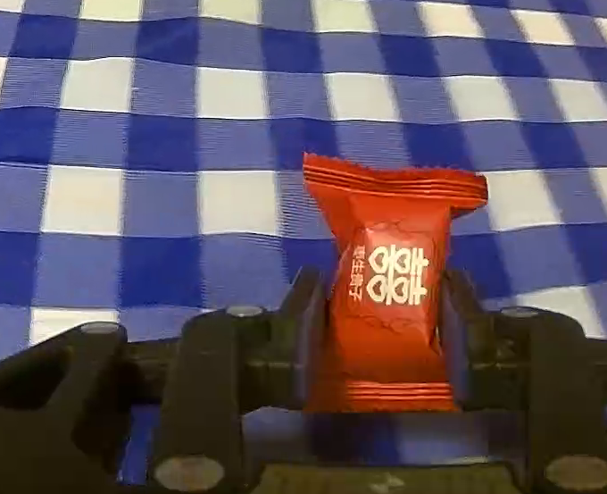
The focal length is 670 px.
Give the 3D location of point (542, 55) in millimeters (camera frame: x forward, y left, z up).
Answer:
(309, -119, 94)

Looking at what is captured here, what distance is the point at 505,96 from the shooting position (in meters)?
0.29

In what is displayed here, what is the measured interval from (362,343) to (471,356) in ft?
0.15

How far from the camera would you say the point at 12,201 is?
0.22m

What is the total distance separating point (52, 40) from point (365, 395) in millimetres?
206

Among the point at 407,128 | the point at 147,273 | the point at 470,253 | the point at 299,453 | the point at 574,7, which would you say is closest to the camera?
the point at 299,453

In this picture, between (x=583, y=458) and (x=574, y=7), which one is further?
(x=574, y=7)

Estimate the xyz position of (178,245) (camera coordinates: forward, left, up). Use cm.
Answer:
(22.2, 4.2, 0.0)

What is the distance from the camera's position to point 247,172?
243 mm

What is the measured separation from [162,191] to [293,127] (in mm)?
61

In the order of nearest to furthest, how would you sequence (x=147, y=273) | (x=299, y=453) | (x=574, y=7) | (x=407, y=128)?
(x=299, y=453)
(x=147, y=273)
(x=407, y=128)
(x=574, y=7)

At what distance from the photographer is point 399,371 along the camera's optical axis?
0.14m

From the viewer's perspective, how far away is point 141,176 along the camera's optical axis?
0.768ft

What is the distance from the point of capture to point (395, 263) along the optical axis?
0.15 meters

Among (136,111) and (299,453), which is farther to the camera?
(136,111)

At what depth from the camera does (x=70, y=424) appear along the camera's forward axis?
7.4 cm

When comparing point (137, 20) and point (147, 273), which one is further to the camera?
point (137, 20)

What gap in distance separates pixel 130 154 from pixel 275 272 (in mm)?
70

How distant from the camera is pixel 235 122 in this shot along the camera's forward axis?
25.6cm

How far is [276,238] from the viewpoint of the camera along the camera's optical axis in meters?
0.23

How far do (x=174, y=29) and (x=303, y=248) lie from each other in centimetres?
12.1

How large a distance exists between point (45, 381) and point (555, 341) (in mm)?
73

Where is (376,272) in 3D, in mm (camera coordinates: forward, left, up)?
(149, -16, -6)
